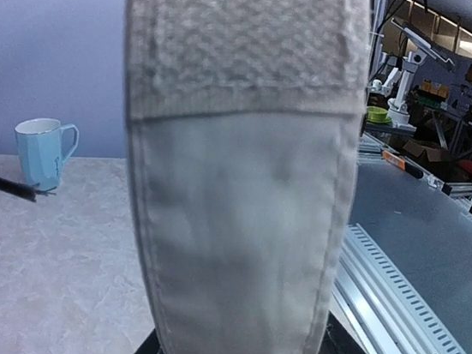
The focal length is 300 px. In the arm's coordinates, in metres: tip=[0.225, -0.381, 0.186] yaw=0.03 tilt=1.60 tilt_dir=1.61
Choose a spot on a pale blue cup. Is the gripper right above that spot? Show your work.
Pale blue cup: pixel (38, 135)
Going straight down, the gripper lands: below the picture
Offset right in the picture ≈ -0.312 m
Offset up in the picture ≈ 0.315 m
Picture right, in the arm's axes = (cos(yaw), sin(yaw)) = (cos(0.03), sin(0.03)) = (1.000, 0.030)
Picture up, in the arm's axes = (-sin(yaw), cos(yaw)) = (-0.030, 1.000)
Move = offset right × picture right + offset up × picture up = -0.312 × (1.000, 0.030) + 0.315 × (-0.030, 1.000) = (-0.321, 0.306) m
New position = tip + move = (0.225, -0.381) + (-0.321, 0.306) = (-0.096, -0.075) m
Length of the move = √((-0.321)² + 0.306²) = 0.443 m
Lined up (within 0.02 m)? 0.443 ≥ 0.02, so no
